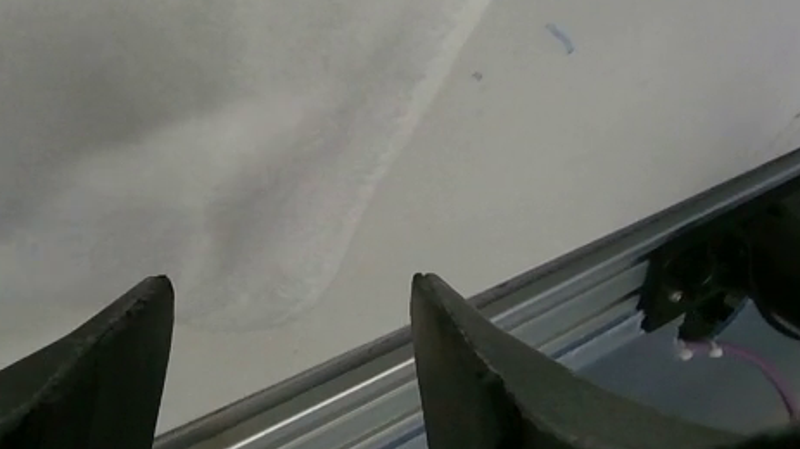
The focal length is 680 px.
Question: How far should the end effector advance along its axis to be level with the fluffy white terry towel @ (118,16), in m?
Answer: 0.079 m or so.

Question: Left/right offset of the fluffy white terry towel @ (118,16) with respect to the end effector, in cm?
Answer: Should be 5.2 cm left.

